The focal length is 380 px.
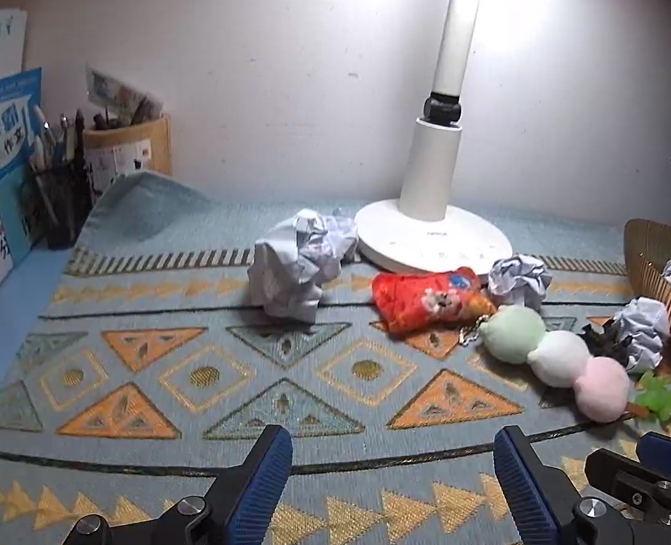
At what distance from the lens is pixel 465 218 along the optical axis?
38.8 centimetres

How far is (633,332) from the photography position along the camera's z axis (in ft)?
0.734

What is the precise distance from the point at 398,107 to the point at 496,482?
367 mm

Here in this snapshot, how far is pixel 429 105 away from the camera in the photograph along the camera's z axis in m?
0.321

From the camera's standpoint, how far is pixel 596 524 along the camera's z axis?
0.051 m

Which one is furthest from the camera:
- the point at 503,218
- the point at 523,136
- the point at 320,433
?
the point at 503,218

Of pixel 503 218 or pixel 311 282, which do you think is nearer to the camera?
pixel 311 282

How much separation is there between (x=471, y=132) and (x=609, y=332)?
270 millimetres

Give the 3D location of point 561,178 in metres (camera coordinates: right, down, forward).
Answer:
(0.290, -0.137, 0.428)

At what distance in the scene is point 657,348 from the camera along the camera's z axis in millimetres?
212

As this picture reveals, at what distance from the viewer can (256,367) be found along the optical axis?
220 mm

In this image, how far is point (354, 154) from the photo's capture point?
0.408 metres

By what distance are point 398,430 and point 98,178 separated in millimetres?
341

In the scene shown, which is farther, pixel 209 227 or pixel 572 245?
pixel 572 245

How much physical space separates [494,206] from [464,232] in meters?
0.125

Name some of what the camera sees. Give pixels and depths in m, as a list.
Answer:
- pen holder (128,144): 0.299 m
- patterned mat (282,390): 0.206 m

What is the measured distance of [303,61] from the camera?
35.1 cm

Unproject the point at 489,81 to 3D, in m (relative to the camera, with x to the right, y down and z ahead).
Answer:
(0.162, -0.225, 0.366)
